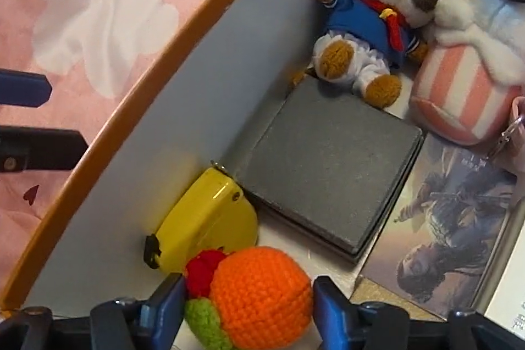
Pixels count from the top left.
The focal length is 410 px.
<question>i wonder if the crocheted orange ball near (x=261, y=294) is wider than 0.55 inches
Reply YES or NO.</question>
<answer>YES.</answer>
